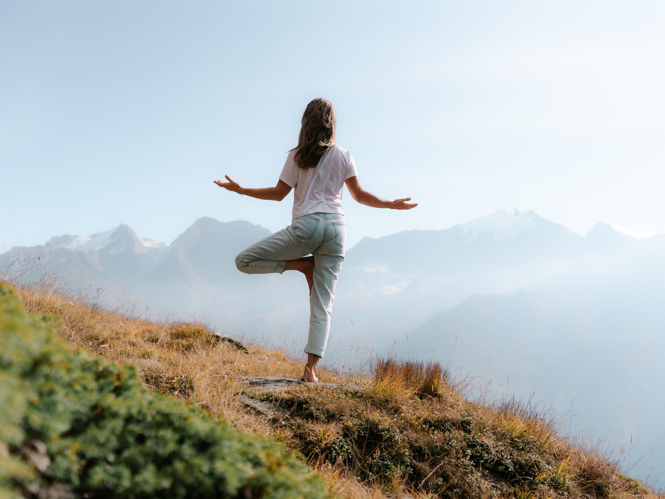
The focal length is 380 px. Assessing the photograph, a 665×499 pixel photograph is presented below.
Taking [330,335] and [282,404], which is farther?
[330,335]

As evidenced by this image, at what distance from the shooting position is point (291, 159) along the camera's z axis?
3.86 m

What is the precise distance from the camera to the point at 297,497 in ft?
3.57

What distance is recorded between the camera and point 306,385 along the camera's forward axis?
3687mm

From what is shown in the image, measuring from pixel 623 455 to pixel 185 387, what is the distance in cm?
541

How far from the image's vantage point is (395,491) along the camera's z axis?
278cm

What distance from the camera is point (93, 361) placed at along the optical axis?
1.50 metres

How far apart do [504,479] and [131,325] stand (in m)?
5.17

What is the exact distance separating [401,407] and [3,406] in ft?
11.2

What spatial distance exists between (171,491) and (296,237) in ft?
8.85

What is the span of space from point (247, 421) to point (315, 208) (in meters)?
1.95

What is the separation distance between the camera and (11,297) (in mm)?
1413

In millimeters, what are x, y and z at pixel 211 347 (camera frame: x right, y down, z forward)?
(-1684, 1356, 5187)

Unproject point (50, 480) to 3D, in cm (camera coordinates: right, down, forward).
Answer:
(-79, 65, 103)

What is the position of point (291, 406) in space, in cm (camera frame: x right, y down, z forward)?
(-37, 138, 334)

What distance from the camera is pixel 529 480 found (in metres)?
3.44

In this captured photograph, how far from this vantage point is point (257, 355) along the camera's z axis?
602 cm

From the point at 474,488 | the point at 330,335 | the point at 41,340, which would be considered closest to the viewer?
the point at 41,340

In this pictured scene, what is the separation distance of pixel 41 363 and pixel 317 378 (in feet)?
11.2

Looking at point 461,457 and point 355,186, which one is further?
point 355,186

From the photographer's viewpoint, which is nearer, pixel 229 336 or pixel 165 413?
pixel 165 413

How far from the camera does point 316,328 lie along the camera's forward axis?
3759 millimetres

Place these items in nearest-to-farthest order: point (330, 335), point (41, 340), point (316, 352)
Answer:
point (41, 340), point (316, 352), point (330, 335)
